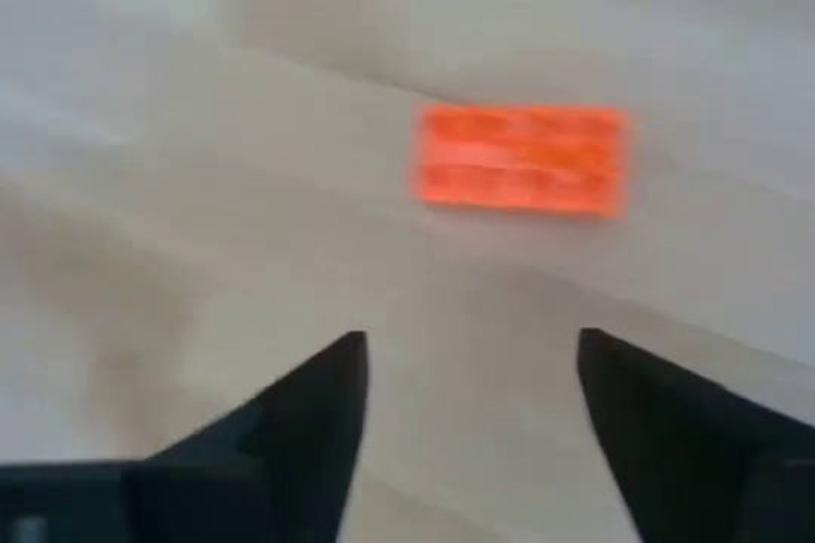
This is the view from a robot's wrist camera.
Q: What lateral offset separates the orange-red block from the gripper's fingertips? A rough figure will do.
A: right by 17 millimetres
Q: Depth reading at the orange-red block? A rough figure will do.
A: 154 millimetres
